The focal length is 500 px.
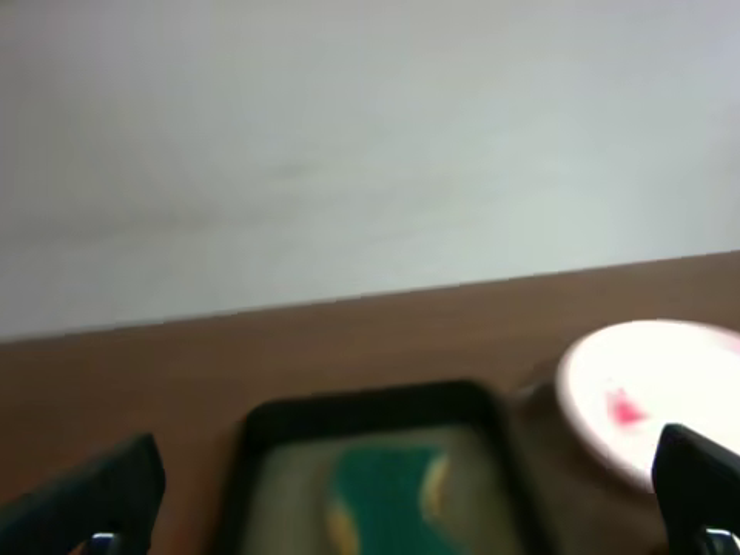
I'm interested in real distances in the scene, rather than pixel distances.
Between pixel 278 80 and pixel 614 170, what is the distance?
419mm

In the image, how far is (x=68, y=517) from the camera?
7.4cm

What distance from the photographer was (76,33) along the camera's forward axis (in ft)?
1.748

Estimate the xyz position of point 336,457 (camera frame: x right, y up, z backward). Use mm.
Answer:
(-24, -134, -377)

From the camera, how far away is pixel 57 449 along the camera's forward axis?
43.6 cm

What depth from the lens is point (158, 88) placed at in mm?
555

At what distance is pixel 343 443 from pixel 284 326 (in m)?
0.237

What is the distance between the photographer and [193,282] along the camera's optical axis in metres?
0.642

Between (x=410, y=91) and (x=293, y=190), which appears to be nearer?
(x=410, y=91)

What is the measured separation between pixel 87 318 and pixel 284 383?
1.052 feet

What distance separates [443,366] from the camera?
48.5 centimetres

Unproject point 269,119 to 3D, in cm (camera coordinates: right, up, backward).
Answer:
(-11.2, 17.7, -57.1)

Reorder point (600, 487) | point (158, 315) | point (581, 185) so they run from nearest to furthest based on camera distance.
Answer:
point (600, 487) → point (581, 185) → point (158, 315)

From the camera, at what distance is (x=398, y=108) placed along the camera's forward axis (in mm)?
571

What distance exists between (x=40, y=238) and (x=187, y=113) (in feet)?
0.761

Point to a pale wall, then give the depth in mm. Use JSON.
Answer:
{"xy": [381, 141], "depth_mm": 584}

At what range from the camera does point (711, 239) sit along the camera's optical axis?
2.134ft

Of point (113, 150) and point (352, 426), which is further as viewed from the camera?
point (113, 150)
